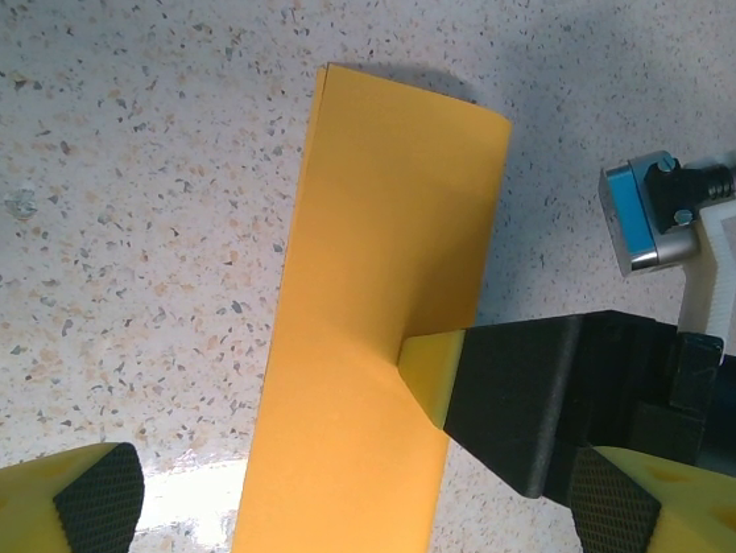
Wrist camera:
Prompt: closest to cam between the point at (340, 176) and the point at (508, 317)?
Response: The point at (340, 176).

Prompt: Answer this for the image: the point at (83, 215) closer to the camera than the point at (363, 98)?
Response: Yes.

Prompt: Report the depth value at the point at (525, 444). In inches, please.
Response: Approximately 6.3 inches.

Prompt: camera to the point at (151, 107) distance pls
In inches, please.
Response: Approximately 6.1 inches.

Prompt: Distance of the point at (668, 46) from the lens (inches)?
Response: Approximately 14.7 inches.

